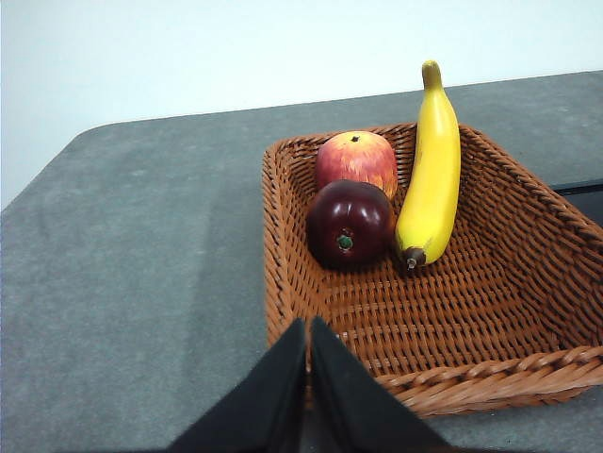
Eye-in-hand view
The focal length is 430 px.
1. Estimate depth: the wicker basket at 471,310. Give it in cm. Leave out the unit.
27.8
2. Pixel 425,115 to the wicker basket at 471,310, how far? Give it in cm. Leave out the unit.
17.9
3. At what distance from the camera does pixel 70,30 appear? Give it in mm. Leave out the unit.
609
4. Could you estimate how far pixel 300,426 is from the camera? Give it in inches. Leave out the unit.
4.3
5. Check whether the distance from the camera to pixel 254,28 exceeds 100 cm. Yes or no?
No.
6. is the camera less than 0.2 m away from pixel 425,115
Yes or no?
No.
